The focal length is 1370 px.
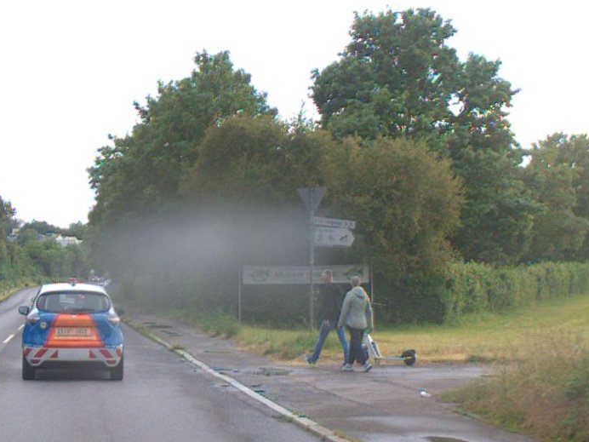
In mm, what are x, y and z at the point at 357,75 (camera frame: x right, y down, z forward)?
(3087, -6907, 70105)

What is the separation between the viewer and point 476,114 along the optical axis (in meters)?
71.1

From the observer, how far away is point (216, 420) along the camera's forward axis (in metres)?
15.9

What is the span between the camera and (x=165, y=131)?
78.8m

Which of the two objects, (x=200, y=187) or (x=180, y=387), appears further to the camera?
(x=200, y=187)

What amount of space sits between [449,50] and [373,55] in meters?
3.98

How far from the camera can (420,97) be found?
74907 millimetres

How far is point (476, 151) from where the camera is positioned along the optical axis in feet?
221

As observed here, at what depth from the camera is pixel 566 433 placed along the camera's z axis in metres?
13.7

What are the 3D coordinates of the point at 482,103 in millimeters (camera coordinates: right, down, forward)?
(9180, -5521, 70645)

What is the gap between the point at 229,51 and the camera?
79670mm

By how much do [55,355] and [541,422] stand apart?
9442mm

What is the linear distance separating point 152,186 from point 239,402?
59.7 meters

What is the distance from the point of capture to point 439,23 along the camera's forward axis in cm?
7188

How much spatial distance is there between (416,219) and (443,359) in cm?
2530

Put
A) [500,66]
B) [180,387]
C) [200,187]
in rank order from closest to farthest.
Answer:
[180,387], [200,187], [500,66]

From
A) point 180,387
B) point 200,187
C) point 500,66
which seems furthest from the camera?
point 500,66

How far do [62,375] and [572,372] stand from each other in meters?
10.3

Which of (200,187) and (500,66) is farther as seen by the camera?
(500,66)

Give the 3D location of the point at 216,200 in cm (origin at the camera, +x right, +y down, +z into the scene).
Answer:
(-292, -72, 5157)

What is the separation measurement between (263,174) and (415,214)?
5734 mm

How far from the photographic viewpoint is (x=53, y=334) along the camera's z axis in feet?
70.7
